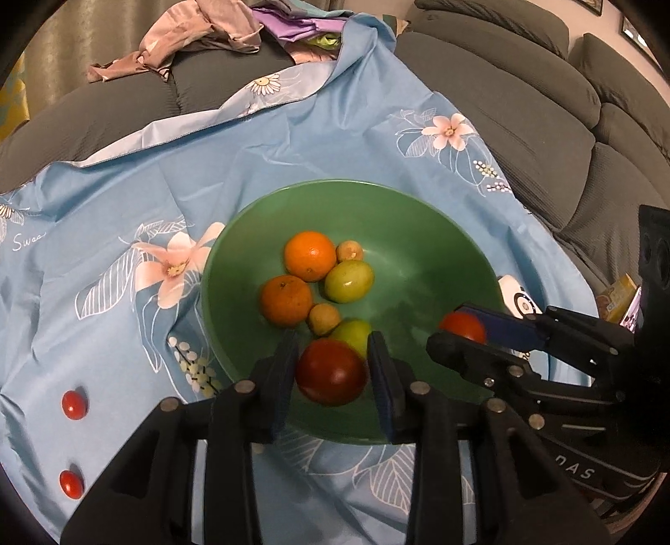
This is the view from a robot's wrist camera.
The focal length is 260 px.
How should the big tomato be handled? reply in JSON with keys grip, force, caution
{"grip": "close both jaws evenly around its sides", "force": "light", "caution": "soft skin can bruise or split if squeezed"}
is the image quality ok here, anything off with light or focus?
The light is soft and even enough to see everything clearly, though the black grippers are quite dark and the image is slightly soft.
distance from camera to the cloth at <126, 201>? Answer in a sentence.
The cloth at <126, 201> appears at a camera distance of 272 mm.
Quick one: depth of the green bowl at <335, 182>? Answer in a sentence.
In this image, the depth of the green bowl at <335, 182> is roughly 219 mm.
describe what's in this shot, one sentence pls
Black gripper jaws reach over a green bowl of mixed fruit and a tomato on a blue floral cloth, with small red tomatoes on the cloth, a second gripper holding a small red one at the right, and a grey sofa behind.
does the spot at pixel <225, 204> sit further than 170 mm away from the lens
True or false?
true
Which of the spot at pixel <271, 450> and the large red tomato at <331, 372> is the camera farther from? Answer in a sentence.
Of the two, the spot at pixel <271, 450> and the large red tomato at <331, 372>, the farther is the spot at pixel <271, 450>.
